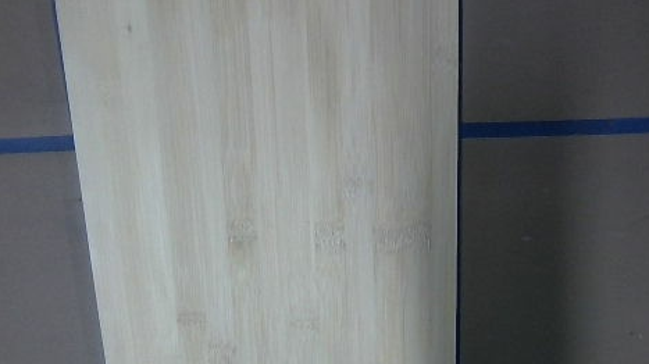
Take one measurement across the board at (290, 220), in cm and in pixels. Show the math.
Physical size ~ 24.1 cm
Edges: (86, 223), (456, 218)
Size in the image = sqrt((456 - 86)**2 + (223 - 218)**2) = 370 px
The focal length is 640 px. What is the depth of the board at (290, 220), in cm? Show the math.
Distance from the camera = focal length * physical size / size in the image = 640 * 24.1 / 370 = 41.7 cm
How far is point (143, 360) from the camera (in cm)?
44.4
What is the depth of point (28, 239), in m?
0.43
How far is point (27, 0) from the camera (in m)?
0.39
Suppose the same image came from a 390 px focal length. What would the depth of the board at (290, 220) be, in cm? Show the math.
Distance from the camera = focal length * physical size / size in the image = 390 * 24.1 / 370 = 25.4 cm
